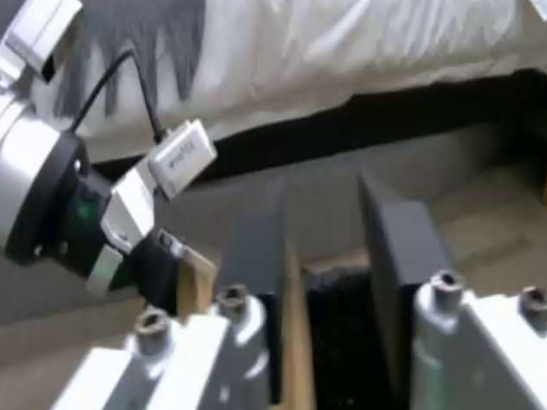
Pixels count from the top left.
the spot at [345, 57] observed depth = 31.1 inches.
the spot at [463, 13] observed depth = 35.5 inches.
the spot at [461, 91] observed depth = 41.7 inches.
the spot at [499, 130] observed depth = 53.1 inches.
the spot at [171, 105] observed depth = 26.3 inches.
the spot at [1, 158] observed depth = 10.0 inches.
